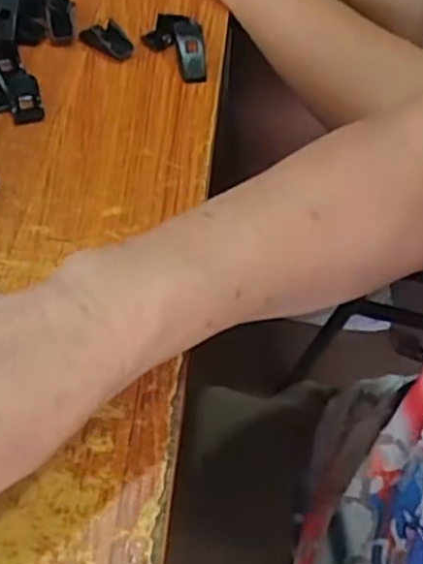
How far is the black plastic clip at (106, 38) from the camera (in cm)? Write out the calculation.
Endpoints: (83, 29), (132, 55)
Actual size: about 3.8 cm
Apparent size = sqrt((132 - 83)^2 + (55 - 29)^2) = 55 px
Focal length: about 720 px
Distance from the camera = focal length * actual size / apparent size = 720 * 3.8 / 55 = 49.7 cm
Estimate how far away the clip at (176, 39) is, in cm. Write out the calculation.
Endpoints: (185, 16), (185, 82)
Actual size: about 4.5 cm
Apparent size = 82 - 16 = 66 px
Distance from the camera = focal length * actual size / apparent size = 720 * 4.5 / 66 = 49.1 cm
